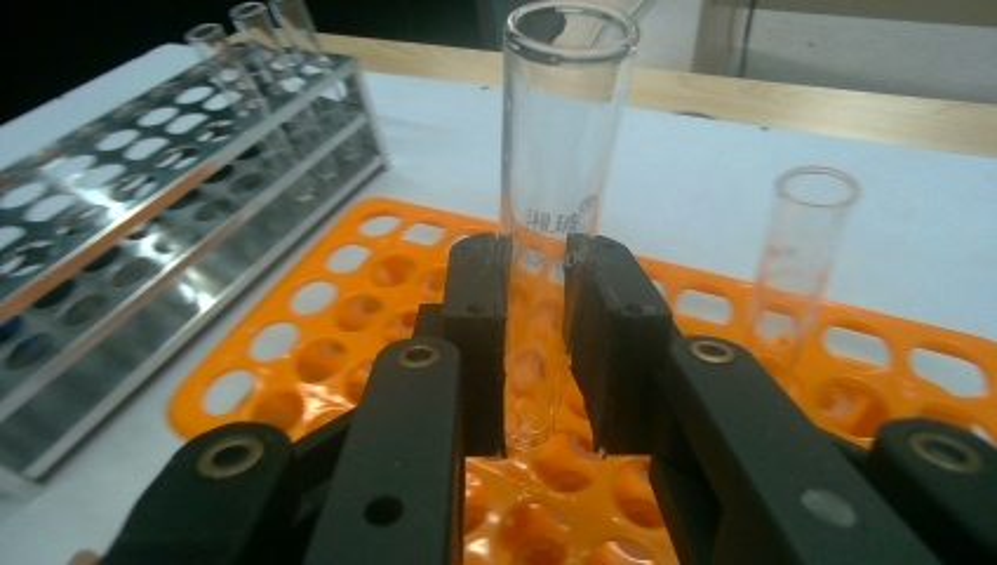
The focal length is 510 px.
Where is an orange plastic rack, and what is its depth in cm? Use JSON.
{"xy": [563, 507], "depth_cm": 13.1}
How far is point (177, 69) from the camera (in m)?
0.498
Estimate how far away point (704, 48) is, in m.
1.434
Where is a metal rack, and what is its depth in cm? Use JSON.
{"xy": [161, 205], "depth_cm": 21.4}
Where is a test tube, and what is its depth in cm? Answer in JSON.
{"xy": [819, 191], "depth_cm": 10.4}
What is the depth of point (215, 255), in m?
0.250
